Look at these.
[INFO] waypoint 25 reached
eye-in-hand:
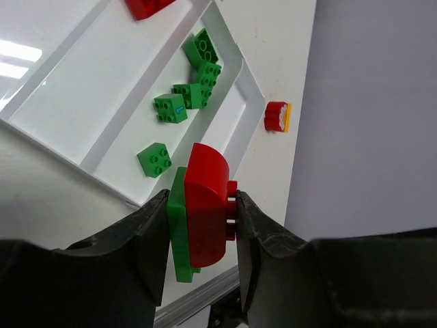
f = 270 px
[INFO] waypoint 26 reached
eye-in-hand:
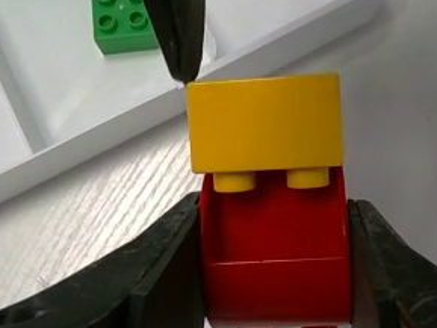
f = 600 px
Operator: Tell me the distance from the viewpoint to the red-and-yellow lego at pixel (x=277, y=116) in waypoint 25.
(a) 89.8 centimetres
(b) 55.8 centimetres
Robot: (b) 55.8 centimetres
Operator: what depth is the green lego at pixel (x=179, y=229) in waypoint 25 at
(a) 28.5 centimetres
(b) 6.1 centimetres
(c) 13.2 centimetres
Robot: (c) 13.2 centimetres
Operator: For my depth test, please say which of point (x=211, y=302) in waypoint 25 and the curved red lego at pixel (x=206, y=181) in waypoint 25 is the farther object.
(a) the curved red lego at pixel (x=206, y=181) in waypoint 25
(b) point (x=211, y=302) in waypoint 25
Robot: (b) point (x=211, y=302) in waypoint 25
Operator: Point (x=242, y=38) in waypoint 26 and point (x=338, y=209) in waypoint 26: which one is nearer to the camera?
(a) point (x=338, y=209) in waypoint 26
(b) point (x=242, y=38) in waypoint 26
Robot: (a) point (x=338, y=209) in waypoint 26
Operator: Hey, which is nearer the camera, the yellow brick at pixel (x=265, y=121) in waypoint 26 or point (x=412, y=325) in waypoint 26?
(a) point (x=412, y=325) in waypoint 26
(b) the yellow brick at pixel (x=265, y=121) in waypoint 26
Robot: (a) point (x=412, y=325) in waypoint 26
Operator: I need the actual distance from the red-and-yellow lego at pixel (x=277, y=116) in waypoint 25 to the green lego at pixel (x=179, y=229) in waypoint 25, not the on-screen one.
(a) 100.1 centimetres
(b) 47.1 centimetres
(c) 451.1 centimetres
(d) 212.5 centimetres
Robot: (b) 47.1 centimetres
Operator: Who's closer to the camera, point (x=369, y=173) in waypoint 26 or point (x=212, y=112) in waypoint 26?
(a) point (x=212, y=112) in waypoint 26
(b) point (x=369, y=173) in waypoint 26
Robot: (a) point (x=212, y=112) in waypoint 26
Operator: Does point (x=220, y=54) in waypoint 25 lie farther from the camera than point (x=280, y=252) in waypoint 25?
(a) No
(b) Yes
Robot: (b) Yes
